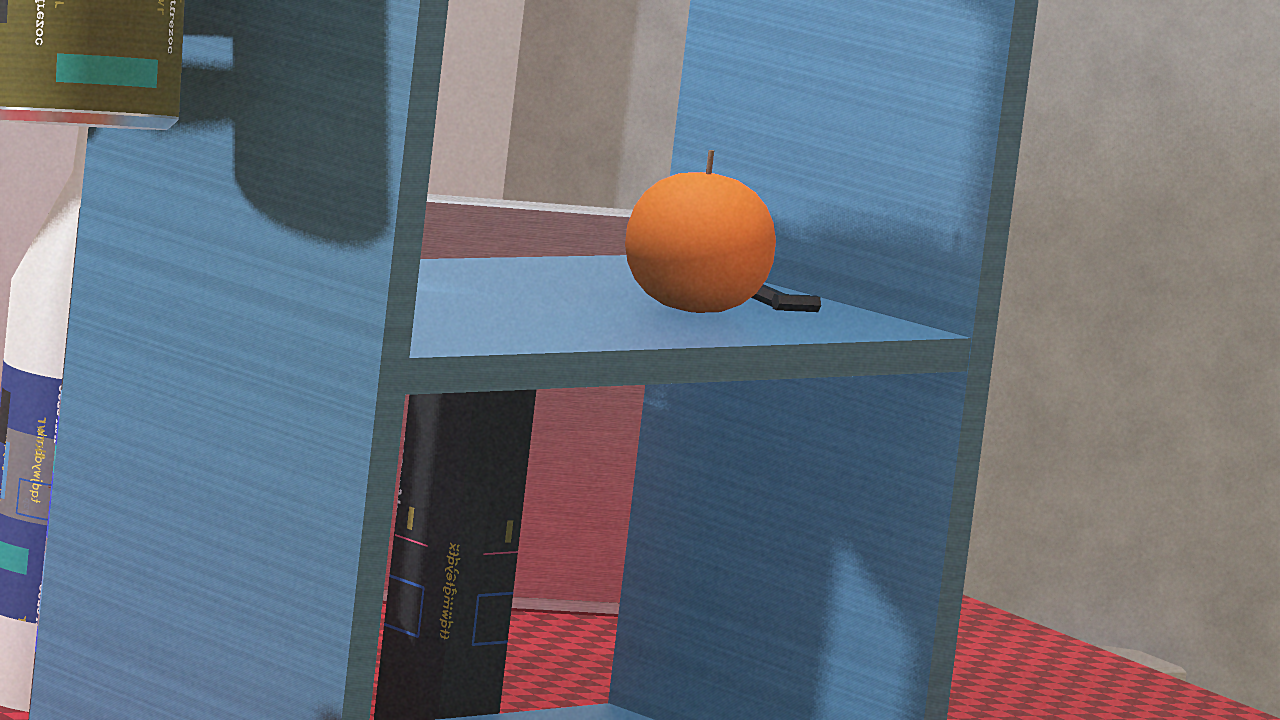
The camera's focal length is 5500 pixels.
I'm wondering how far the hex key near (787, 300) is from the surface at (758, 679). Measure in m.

0.19 m

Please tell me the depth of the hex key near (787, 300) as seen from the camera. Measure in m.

2.35 m

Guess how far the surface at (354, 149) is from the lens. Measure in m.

2.12 m

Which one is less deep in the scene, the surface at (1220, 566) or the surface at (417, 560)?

the surface at (417, 560)

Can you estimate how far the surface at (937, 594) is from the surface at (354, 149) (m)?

0.38 m

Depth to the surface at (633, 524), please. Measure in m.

2.50 m

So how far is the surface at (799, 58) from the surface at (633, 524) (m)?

0.24 m

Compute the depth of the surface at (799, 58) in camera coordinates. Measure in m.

2.41 m

